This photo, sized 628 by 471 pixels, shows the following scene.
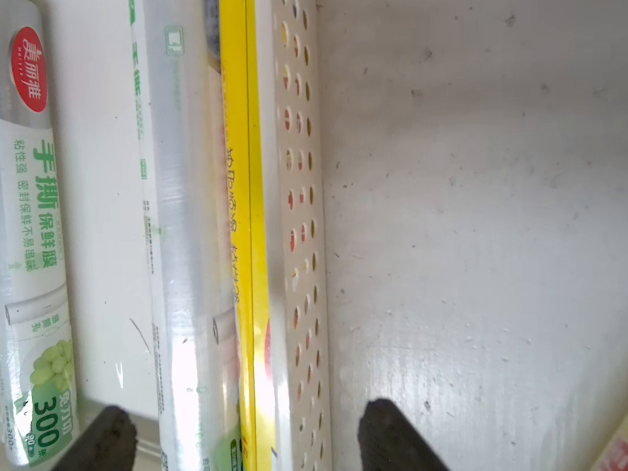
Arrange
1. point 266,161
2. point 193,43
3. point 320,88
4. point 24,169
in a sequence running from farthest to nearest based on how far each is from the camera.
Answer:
point 24,169 > point 320,88 > point 193,43 > point 266,161

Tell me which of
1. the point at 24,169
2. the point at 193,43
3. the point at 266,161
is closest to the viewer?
the point at 266,161

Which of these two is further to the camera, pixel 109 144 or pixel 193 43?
pixel 109 144

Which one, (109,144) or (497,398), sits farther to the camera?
(109,144)

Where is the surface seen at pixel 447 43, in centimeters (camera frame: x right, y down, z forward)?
(5.5, -7.7, 17.5)

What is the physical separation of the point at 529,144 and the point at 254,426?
16.8cm

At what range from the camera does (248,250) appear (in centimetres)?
17.3

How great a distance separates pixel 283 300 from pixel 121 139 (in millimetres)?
167

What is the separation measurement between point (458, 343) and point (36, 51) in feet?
0.954

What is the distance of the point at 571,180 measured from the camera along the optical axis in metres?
0.174

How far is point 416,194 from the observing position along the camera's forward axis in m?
0.188

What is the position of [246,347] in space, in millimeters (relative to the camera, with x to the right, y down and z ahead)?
(-33, 49, 181)

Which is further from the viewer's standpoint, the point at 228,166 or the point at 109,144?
the point at 109,144

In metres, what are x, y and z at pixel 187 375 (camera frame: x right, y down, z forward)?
(-0.065, 0.066, 0.187)

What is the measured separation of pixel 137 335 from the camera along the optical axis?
0.243 m

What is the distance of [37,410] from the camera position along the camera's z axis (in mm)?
234

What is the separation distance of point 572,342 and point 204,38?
0.198 meters

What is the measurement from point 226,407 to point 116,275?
11.5 centimetres

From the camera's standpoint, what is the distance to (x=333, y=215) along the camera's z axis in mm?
199

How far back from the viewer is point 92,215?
23.6 cm

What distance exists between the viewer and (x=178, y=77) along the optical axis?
0.539ft

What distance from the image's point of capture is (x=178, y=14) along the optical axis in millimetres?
160

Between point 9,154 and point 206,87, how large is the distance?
0.494ft
